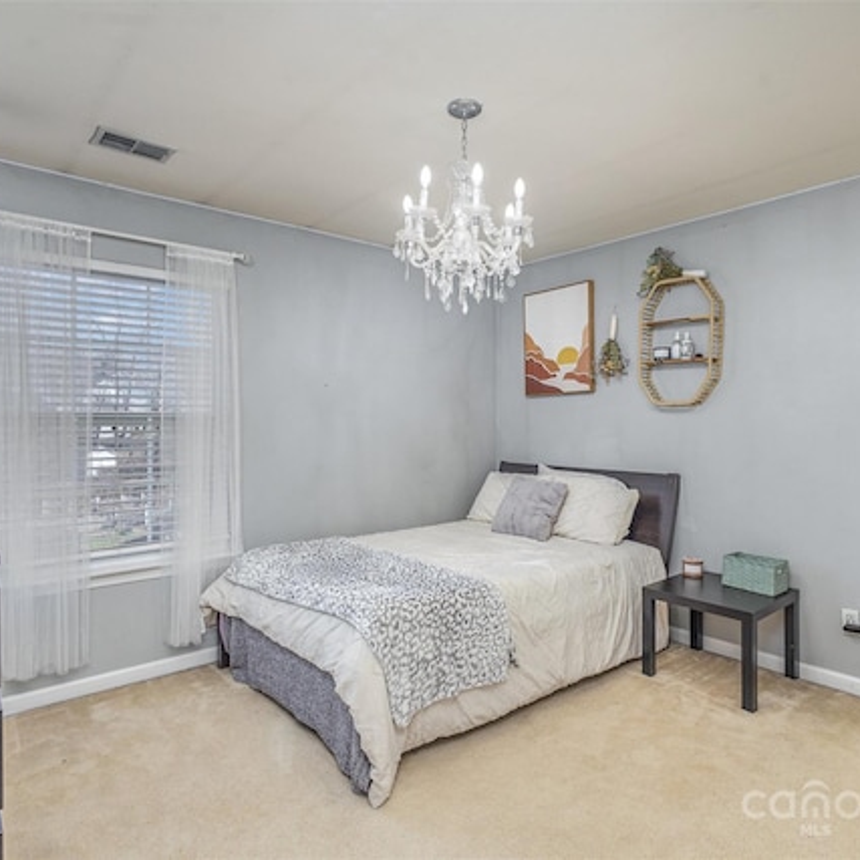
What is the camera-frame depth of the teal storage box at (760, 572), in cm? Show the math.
Edges: (721, 569), (790, 582)
True size across the line of sight ~ 35.3 cm
Apparent size = sqrt((790 - 721)**2 + (582 - 569)**2) = 70 px
Focal length ~ 630 px
Distance from the camera = focal length * true size / apparent size = 630 * 35.3 / 70 = 317.7 cm
